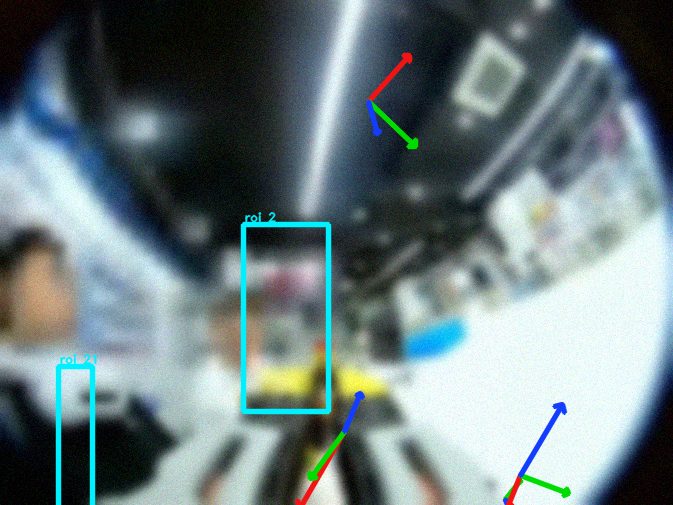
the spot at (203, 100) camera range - 1163 millimeters
